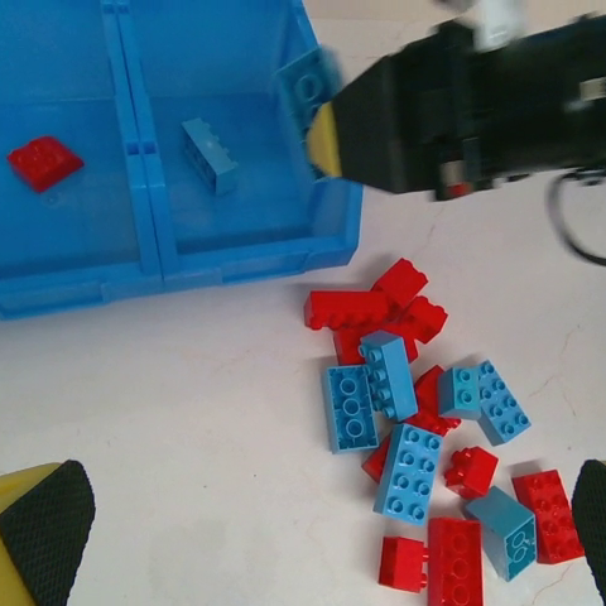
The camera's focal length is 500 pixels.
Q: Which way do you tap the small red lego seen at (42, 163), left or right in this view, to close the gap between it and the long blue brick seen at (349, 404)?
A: right
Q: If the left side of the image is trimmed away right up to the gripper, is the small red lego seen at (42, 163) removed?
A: yes
